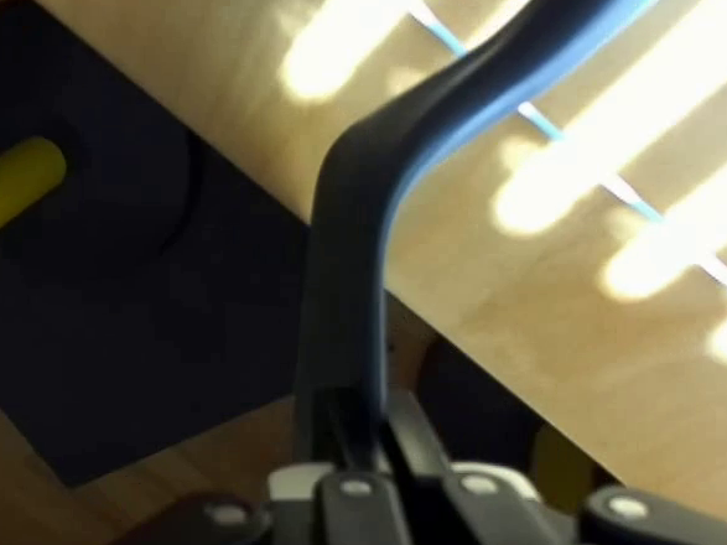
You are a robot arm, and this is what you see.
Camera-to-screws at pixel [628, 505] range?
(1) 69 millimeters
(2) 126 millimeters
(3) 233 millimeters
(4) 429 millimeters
2

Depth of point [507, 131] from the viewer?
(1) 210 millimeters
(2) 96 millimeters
1

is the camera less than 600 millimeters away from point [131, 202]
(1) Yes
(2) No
2

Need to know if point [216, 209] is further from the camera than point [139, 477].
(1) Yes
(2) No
2

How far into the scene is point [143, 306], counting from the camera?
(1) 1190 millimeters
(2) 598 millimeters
1

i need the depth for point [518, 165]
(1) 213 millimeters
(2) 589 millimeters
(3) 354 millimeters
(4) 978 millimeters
1

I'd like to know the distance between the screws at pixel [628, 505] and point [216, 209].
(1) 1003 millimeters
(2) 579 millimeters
1

